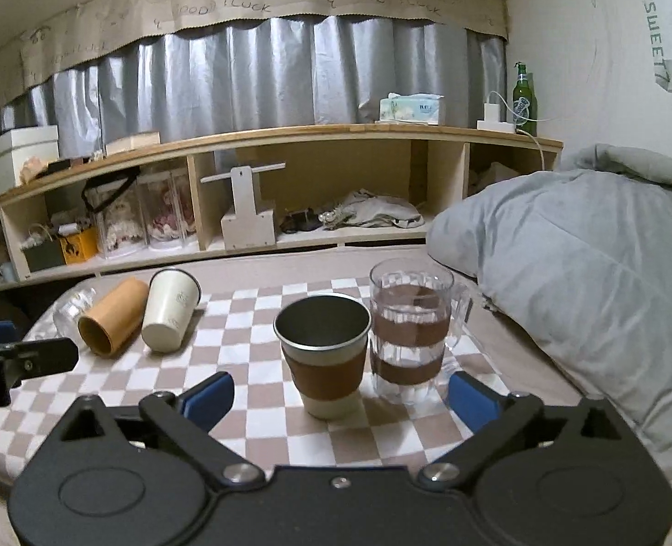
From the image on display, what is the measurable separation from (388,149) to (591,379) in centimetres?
89.8

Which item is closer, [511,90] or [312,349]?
[312,349]

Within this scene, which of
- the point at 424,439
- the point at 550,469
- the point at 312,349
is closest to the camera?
the point at 550,469

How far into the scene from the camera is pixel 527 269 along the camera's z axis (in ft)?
1.67

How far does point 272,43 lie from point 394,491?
3.859 feet

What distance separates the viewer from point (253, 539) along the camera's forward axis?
0.124 feet

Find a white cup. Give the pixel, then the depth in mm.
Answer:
(168, 311), 411 mm

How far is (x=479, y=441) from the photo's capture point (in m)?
0.06

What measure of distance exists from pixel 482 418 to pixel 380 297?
7.77 inches

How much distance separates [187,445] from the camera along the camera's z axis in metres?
0.06

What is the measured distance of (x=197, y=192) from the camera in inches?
30.57

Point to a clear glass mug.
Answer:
(409,329)

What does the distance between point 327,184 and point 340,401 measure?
33.89 inches

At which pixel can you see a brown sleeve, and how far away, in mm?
(326, 378), 278 mm

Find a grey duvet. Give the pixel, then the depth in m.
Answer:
(590, 256), 0.416 m

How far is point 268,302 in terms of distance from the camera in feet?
1.71

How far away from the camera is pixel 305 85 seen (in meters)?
0.99

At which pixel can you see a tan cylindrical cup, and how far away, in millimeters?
(110, 317), 397 millimeters

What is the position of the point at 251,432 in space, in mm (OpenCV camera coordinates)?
(-83, 155, 301)

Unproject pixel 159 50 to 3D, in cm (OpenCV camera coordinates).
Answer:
(-58.4, -74.1, 84.3)

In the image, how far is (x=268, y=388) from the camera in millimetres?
358
